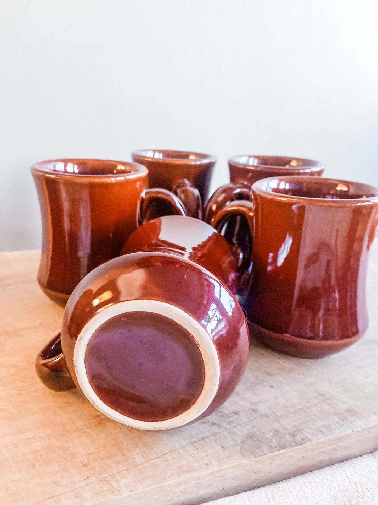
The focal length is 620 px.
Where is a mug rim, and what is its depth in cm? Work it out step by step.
Position in the image: (78, 176)
Edge pixels: (30, 168), (147, 171)
Span in the image = sqrt((147 - 30)^2 + (171 - 168)^2) = 117 px
Actual span: about 7.4 cm
Depth = focal length * actual span / span in the image = 620 * 7.4 / 117 = 39.2 cm
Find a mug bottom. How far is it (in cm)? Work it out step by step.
Position in the image: (147, 365)
Edge pixels: (76, 341), (216, 389)
Span in the image = sqrt((216 - 76)^2 + (389 - 341)^2) = 148 px
Actual span: about 7.0 cm
Depth = focal length * actual span / span in the image = 620 * 7.0 / 148 = 29.3 cm
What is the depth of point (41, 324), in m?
0.397
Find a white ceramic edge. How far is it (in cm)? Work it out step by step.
Position in the image: (174, 316)
Edge pixels: (76, 341), (219, 381)
Span in the image = sqrt((219 - 76)^2 + (381 - 341)^2) = 148 px
Actual span: about 6.9 cm
Depth = focal length * actual span / span in the image = 620 * 6.9 / 148 = 28.9 cm
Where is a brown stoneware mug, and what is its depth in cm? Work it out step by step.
Position in the image: (153, 329)
Edge pixels: (96, 408), (221, 237)
Span in the image = sqrt((221 - 96)^2 + (408 - 237)^2) = 212 px
Actual span: about 10.1 cm
Depth = focal length * actual span / span in the image = 620 * 10.1 / 212 = 29.5 cm
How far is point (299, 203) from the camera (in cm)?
33.4
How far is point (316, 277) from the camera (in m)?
0.350
